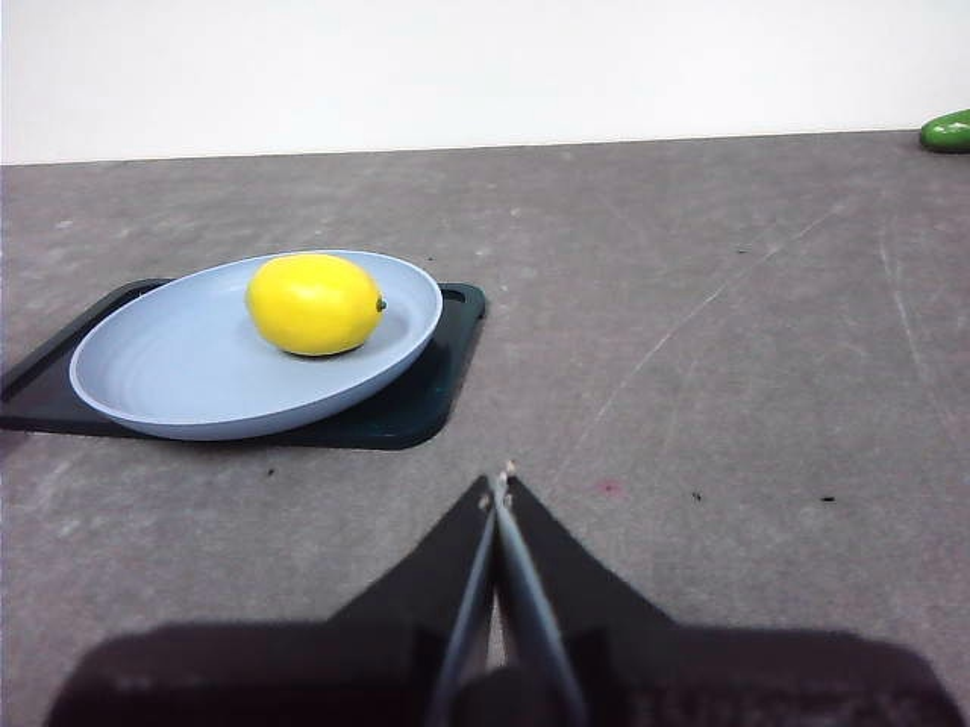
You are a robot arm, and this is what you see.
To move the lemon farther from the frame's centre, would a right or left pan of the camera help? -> right
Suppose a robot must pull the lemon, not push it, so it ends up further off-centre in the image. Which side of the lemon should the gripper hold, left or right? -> left
